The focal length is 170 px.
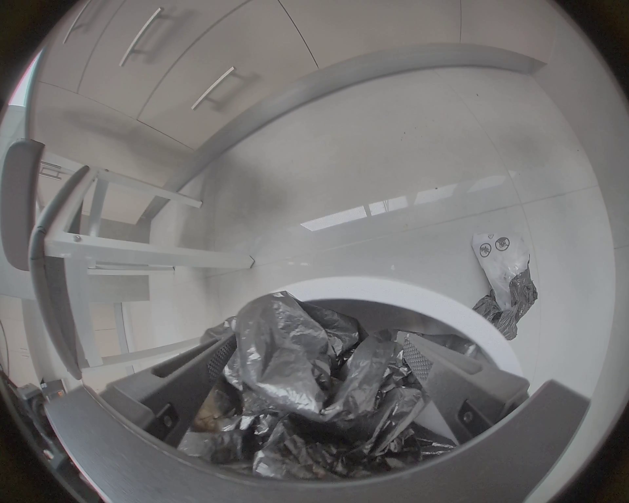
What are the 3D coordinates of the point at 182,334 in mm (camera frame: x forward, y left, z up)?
(577, 575, -357)

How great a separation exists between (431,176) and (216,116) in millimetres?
561

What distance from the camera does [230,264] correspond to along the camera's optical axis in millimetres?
372

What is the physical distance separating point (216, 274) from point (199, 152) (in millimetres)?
446

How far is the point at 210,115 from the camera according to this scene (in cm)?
34.3

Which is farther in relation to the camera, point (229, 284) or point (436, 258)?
point (229, 284)

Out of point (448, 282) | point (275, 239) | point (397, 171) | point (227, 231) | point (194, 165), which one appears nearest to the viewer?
point (448, 282)

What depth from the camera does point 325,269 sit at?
1.151 feet

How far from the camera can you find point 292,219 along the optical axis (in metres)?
0.40

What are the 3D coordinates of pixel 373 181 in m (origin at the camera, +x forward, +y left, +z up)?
(0.326, -0.122, 0.147)

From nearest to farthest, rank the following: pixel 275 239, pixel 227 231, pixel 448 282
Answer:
pixel 448 282 < pixel 275 239 < pixel 227 231

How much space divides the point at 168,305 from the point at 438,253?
41.18 inches

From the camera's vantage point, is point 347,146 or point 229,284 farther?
point 229,284

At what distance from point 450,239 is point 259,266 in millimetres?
425

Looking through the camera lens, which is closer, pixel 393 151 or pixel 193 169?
pixel 393 151

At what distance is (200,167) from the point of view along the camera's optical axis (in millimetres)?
604

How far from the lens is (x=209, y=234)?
529 millimetres

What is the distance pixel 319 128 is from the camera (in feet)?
1.29

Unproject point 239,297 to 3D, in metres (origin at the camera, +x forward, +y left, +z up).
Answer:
(0.443, 0.209, -0.126)

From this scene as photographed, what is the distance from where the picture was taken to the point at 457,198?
0.26 metres

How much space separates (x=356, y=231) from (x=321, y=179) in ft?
0.49

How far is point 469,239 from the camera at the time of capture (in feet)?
0.80

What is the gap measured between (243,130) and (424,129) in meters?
0.55
